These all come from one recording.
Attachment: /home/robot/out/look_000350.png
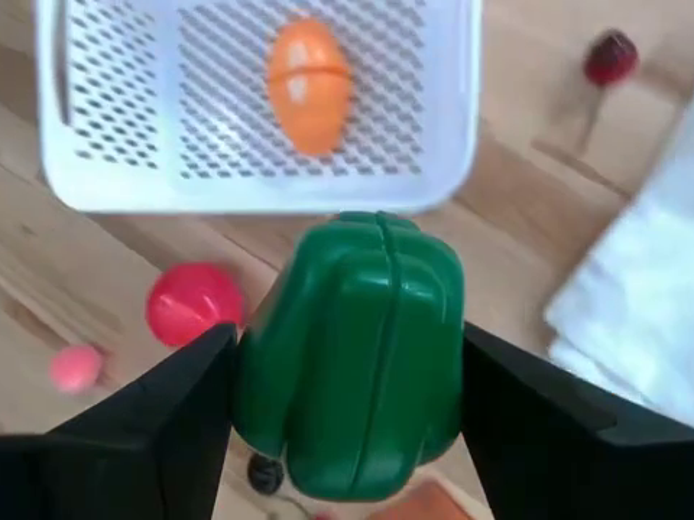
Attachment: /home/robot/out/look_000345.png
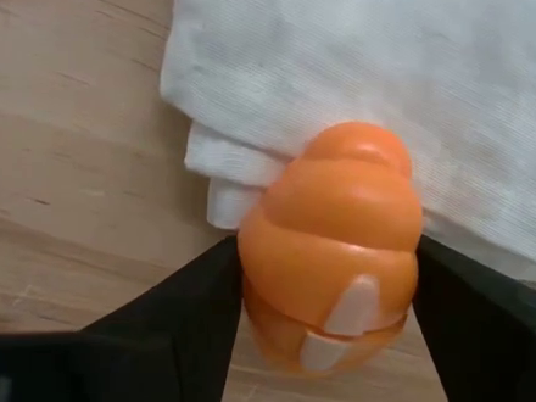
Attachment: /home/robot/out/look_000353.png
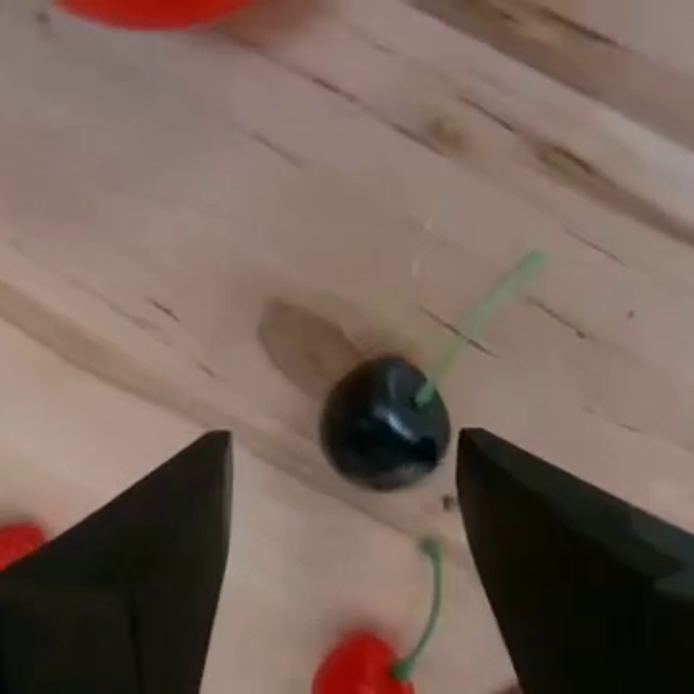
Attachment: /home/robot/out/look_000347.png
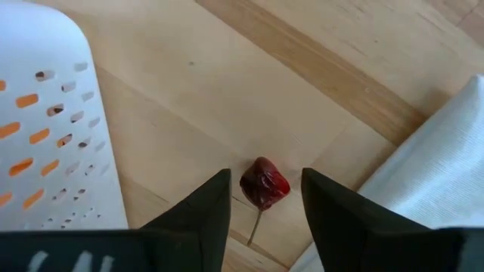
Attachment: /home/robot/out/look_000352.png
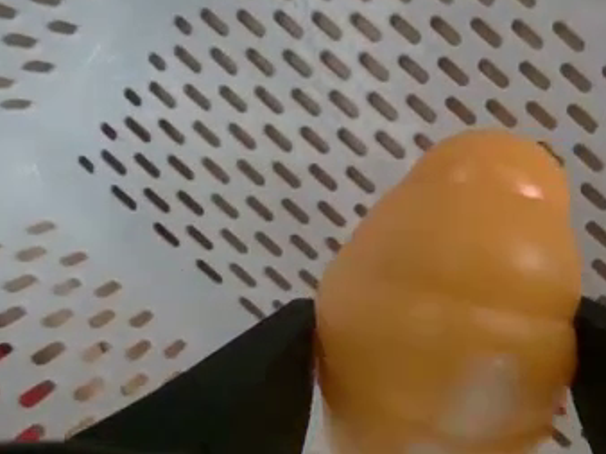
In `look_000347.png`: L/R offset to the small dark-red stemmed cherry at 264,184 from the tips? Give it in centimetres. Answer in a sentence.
Lining my fingers up with the small dark-red stemmed cherry at 264,184 takes a sideways move of 0.3 centimeters left.
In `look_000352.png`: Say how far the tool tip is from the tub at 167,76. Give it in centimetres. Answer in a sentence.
The Euclidean distance from the gripper fingertips to the tub at 167,76 is 9.0 centimeters.
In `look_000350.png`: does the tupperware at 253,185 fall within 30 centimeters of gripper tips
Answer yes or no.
Yes.
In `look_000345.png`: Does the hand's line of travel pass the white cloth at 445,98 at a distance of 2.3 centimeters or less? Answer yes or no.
No.
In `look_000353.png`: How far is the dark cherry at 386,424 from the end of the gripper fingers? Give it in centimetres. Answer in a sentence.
Measured at the fingertips, my distance to the dark cherry at 386,424 is 1.3 centimeters.
